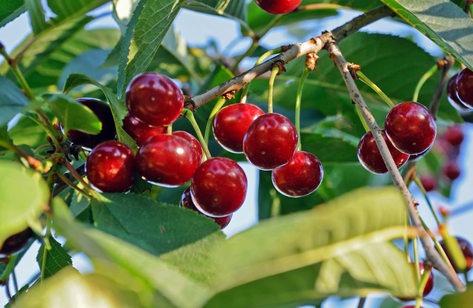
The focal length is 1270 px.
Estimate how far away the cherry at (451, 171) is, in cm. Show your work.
Endpoints: (451, 160), (451, 180)
True size ~ 4.2 cm
Size in pixels = 180 - 160 = 20 px
Distance = focal length * true size / size in pixels = 1270 * 4.2 / 20 = 266.7 cm
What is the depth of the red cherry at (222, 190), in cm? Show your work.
Endpoints: (218, 156), (218, 217)
True size ~ 2.1 cm
Size in pixels = 217 - 156 = 61 px
Distance = focal length * true size / size in pixels = 1270 * 2.1 / 61 = 43.7 cm
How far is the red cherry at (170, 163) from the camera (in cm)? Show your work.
Endpoints: (135, 160), (197, 160)
True size ~ 2.1 cm
Size in pixels = 197 - 135 = 62 px
Distance = focal length * true size / size in pixels = 1270 * 2.1 / 62 = 43.0 cm
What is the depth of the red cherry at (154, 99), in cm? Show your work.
Endpoints: (125, 99), (184, 99)
True size ~ 2.0 cm
Size in pixels = 184 - 125 = 59 px
Distance = focal length * true size / size in pixels = 1270 * 2.0 / 59 = 43.1 cm
